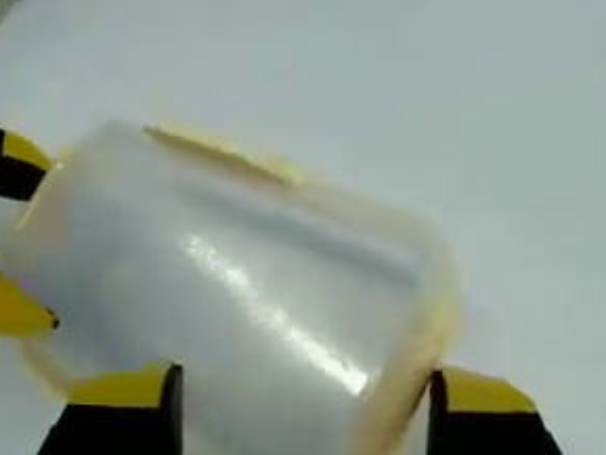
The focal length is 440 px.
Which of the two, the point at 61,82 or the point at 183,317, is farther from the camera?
the point at 61,82

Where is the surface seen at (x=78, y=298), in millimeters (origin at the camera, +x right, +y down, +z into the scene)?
(-113, 39, 205)

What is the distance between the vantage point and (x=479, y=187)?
0.681ft

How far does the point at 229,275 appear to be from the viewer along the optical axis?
0.624ft

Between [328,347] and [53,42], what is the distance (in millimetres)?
406

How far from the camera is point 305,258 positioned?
0.632ft

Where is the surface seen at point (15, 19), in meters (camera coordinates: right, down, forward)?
(-0.373, -0.258, 0.440)

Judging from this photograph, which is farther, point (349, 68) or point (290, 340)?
point (349, 68)

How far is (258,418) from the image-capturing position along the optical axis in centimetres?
16.6

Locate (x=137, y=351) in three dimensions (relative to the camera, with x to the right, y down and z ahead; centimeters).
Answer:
(-7.4, 5.8, 18.8)

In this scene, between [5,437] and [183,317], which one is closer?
[183,317]

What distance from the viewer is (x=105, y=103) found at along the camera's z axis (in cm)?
30.4

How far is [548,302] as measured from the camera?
0.582 ft

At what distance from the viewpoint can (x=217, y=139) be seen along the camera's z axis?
26.0 cm

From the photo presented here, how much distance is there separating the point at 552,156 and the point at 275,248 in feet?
0.487

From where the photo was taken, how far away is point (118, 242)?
20.7 centimetres

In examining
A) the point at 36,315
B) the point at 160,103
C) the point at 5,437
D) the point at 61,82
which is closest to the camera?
the point at 36,315

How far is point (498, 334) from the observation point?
0.179m

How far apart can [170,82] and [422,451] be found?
0.904ft

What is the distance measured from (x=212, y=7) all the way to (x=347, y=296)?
0.264 meters

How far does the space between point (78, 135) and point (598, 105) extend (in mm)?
350

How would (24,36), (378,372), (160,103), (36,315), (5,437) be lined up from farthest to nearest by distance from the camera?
(24,36) → (160,103) → (5,437) → (378,372) → (36,315)

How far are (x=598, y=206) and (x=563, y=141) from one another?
0.041 m
